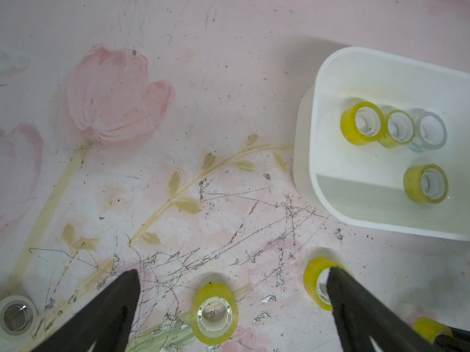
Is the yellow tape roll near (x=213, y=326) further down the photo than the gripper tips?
Yep.
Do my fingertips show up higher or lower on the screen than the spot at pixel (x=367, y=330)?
Higher.
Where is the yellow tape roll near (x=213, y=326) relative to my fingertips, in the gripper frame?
Left: 2.0 centimetres, then down: 13.6 centimetres, then forward: 5.1 centimetres.
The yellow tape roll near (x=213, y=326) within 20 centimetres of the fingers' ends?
Yep.
